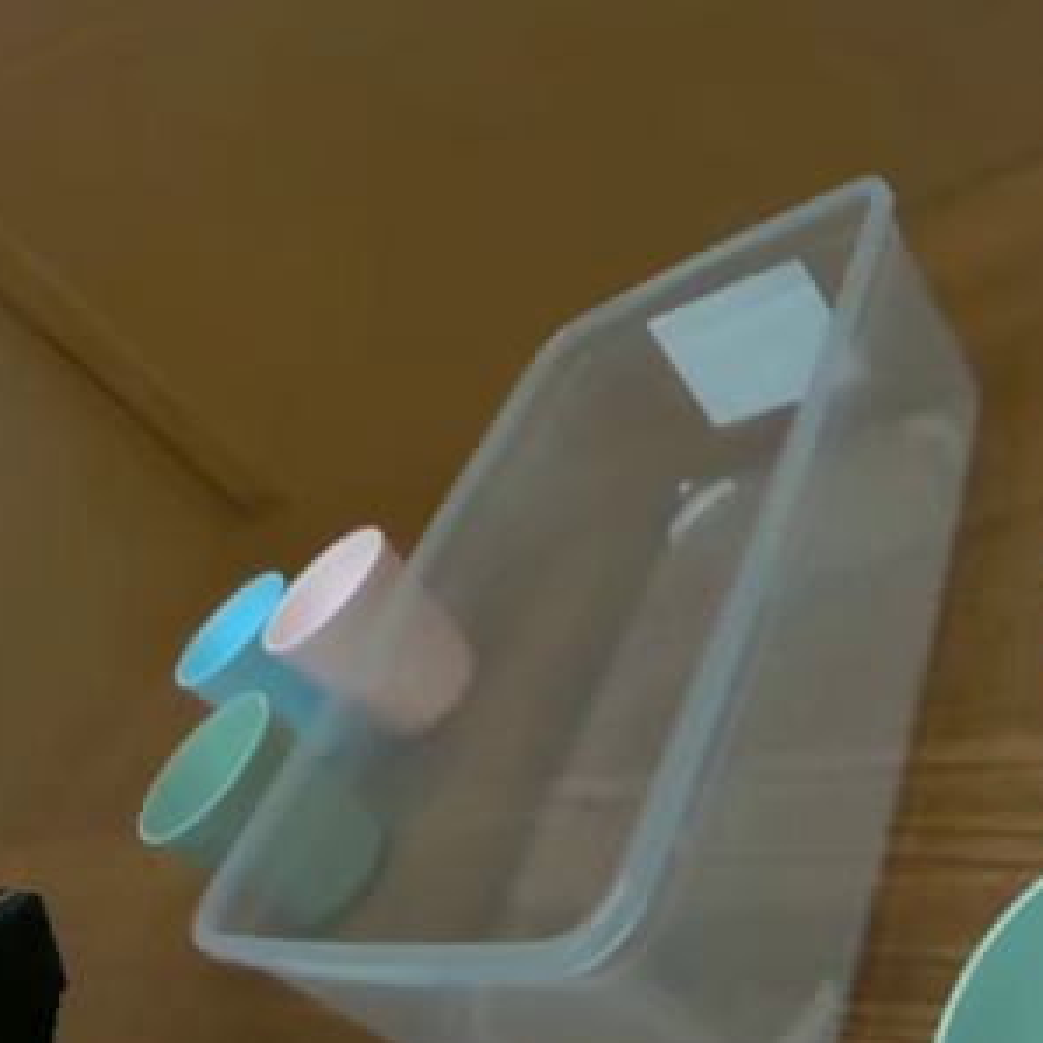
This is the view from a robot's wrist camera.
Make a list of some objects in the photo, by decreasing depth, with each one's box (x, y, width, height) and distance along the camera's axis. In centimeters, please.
1. blue plastic cup: [175, 570, 147, 158], 56.7 cm
2. pink plastic cup: [262, 525, 210, 207], 51.6 cm
3. green plastic cup: [140, 693, 245, 231], 51.5 cm

